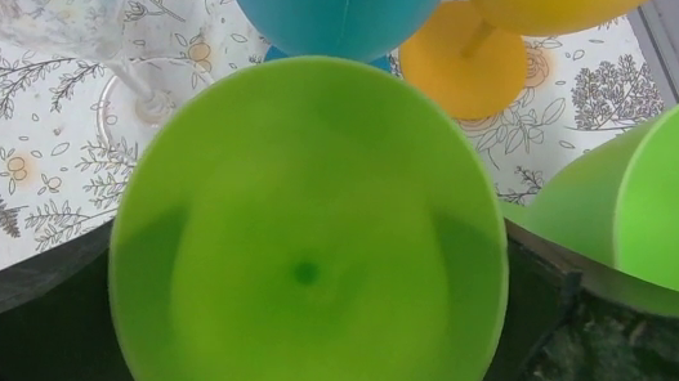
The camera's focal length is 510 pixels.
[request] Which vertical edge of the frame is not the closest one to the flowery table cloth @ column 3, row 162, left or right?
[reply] right
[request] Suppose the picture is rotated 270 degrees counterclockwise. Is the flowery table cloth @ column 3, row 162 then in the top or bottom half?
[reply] top
